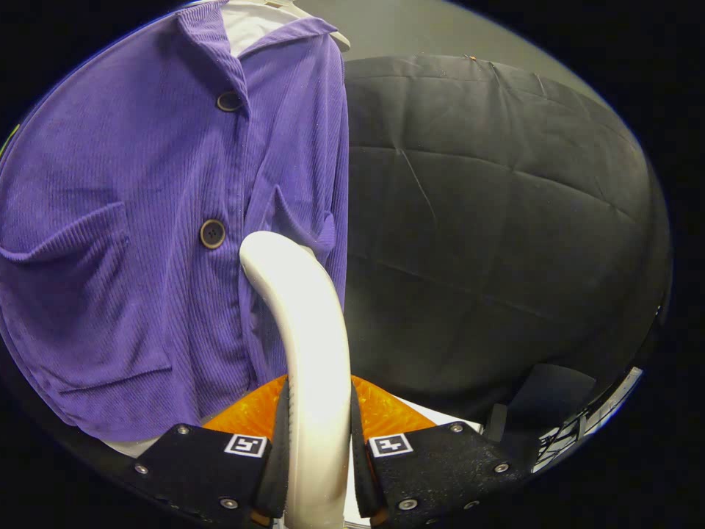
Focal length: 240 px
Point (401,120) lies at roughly 57.3 cm from the camera.
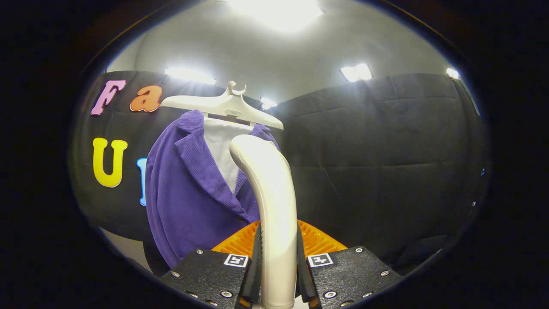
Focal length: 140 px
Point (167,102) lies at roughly 23.7 cm from the camera.
